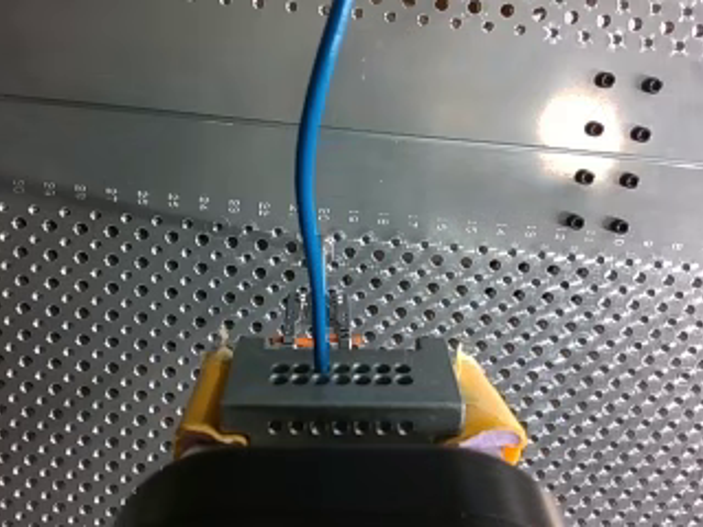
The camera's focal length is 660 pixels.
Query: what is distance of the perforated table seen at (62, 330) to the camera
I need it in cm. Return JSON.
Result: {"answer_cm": 45.5}
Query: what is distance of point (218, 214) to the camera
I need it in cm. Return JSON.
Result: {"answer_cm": 43.8}
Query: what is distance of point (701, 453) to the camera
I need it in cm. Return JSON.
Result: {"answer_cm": 50.3}
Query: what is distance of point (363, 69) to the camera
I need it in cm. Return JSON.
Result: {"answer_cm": 41.6}
